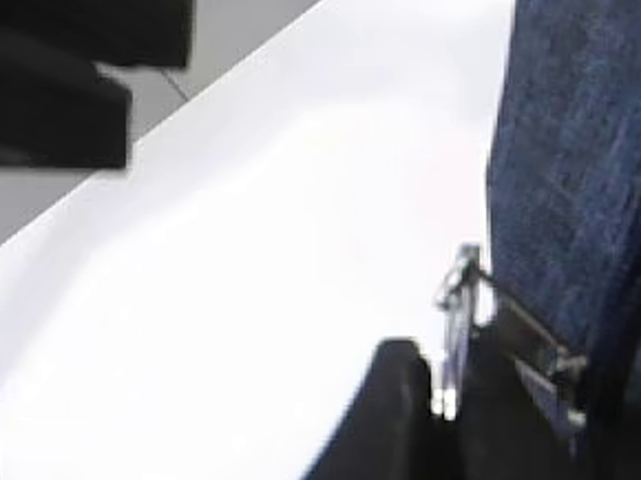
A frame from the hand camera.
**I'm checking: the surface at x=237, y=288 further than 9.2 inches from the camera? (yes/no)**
yes

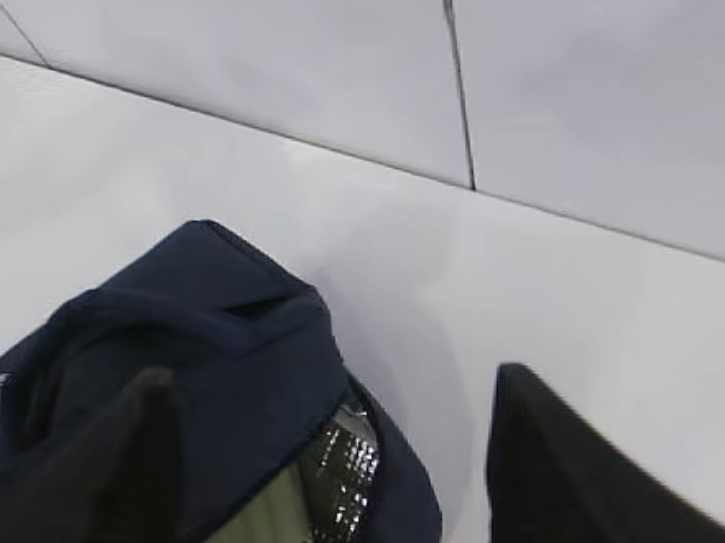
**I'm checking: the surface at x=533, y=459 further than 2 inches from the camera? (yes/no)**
yes

